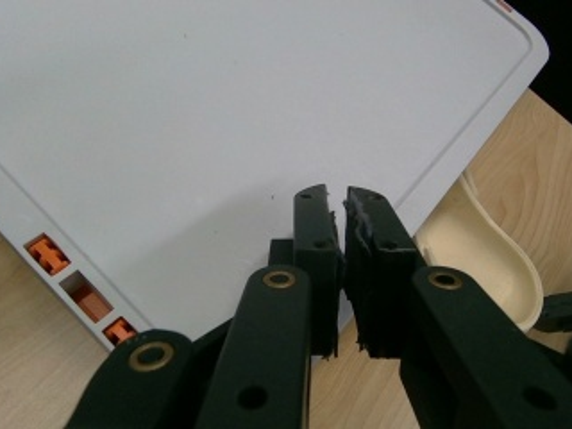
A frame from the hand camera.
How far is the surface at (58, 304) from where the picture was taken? about 24.0 cm
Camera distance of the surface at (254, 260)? about 10.5 cm
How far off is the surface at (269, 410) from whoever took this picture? about 4.6 cm
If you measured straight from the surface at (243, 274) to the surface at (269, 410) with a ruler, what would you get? about 5.8 cm
